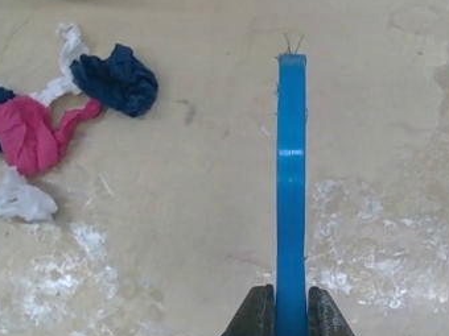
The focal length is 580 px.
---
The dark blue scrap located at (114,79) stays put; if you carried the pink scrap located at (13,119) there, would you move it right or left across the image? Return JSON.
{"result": "right"}
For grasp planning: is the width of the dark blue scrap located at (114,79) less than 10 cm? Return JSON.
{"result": true}
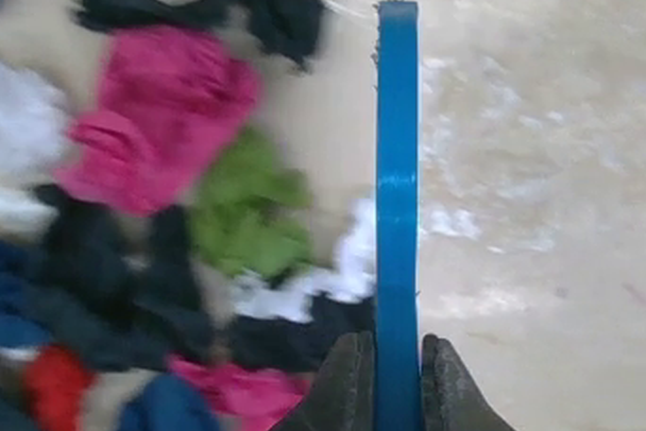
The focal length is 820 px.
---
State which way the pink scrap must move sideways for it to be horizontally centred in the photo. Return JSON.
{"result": "right"}
